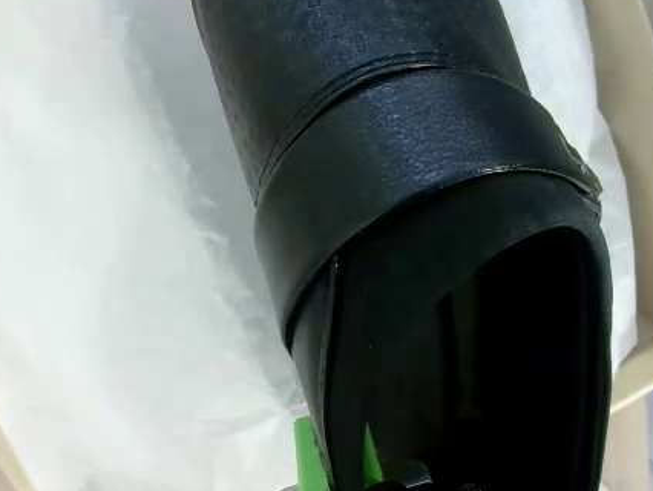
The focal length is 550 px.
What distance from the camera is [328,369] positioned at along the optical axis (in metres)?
0.096

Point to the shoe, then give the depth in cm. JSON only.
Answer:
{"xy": [376, 112], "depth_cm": 9.8}

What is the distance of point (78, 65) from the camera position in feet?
0.685

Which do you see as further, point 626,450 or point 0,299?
point 626,450

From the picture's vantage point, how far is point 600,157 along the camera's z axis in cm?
25.5

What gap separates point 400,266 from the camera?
0.091 meters

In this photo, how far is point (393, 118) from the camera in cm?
9.6

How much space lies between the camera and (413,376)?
0.153 metres

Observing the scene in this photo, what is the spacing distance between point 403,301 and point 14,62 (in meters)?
0.226

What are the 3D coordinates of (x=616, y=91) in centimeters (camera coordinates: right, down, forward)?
(14.3, -7.7, 24.1)

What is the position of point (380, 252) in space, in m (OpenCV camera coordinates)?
(0.009, 0.001, 0.092)

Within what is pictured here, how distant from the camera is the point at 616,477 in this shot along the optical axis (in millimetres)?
390

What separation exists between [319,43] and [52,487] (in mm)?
383

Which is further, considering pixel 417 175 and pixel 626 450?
pixel 626 450

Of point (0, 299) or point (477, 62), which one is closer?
point (477, 62)

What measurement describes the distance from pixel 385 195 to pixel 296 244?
0.78 inches

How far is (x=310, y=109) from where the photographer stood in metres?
0.105

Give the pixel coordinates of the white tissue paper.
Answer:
(71, 235)

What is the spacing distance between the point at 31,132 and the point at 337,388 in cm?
21.6
